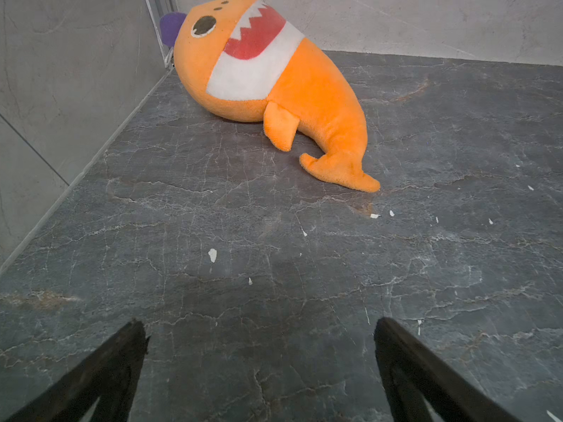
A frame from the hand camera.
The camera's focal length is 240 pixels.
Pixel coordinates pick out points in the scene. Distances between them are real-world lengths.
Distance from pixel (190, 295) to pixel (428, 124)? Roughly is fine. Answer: ~28 cm
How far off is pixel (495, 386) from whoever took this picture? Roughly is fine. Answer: ~14 cm
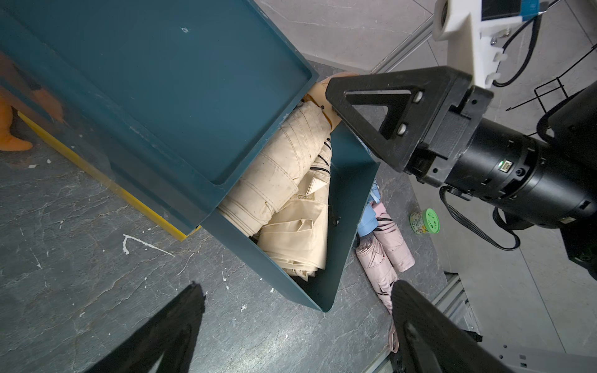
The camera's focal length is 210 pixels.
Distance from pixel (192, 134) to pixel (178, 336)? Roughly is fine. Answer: ~11 cm
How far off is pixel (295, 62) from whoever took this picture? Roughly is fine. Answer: ~22 cm
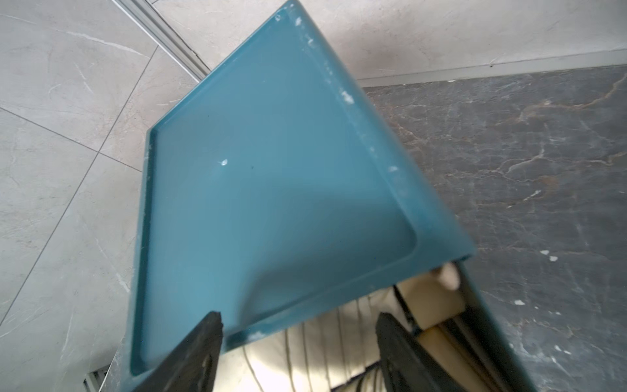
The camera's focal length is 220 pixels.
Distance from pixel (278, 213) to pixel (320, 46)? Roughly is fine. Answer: ~10 cm
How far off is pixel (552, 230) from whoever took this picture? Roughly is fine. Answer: ~22 cm
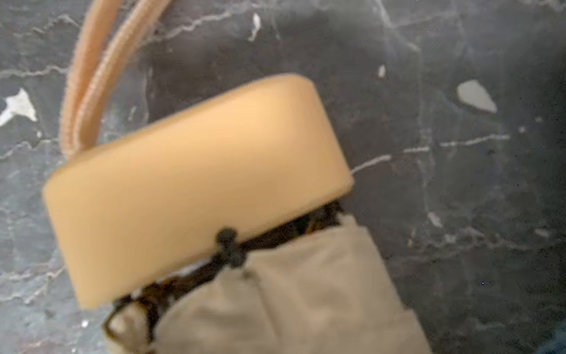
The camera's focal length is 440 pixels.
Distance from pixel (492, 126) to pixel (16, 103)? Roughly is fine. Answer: ~11 cm
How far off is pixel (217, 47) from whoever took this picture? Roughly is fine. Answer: ~10 cm
